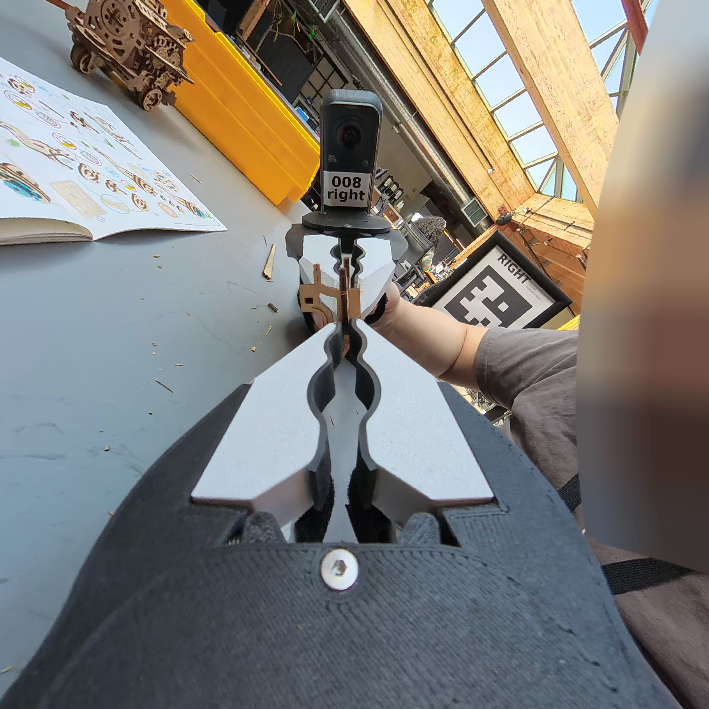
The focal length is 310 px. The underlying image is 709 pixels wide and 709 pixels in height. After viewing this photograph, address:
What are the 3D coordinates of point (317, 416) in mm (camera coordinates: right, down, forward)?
(-11, 18, 90)

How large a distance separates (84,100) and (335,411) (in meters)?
0.327

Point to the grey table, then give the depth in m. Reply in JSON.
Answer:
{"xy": [76, 361], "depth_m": 0.123}

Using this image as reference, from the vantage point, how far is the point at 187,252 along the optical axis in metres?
0.231

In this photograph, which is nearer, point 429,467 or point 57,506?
point 429,467

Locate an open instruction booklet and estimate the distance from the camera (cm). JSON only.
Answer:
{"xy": [56, 171], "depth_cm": 17.0}

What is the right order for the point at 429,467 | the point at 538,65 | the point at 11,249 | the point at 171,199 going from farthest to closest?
1. the point at 538,65
2. the point at 171,199
3. the point at 11,249
4. the point at 429,467

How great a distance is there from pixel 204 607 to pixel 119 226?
0.212m

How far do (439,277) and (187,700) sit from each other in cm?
434.3

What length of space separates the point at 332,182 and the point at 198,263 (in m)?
0.126

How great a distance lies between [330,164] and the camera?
24.4 centimetres

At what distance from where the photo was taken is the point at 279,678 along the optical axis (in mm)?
40

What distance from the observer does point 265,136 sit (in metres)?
0.439

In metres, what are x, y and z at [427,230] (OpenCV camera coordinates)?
(0.752, -1.270, 3.198)

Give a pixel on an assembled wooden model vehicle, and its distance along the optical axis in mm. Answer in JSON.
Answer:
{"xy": [124, 37], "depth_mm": 276}

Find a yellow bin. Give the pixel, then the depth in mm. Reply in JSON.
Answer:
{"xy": [238, 110], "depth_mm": 422}

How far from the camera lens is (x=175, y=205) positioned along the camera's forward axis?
0.253 m

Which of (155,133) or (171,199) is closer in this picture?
(171,199)

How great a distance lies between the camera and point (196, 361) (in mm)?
172

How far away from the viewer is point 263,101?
1.358 feet

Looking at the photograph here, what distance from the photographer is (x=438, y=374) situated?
46.4 cm
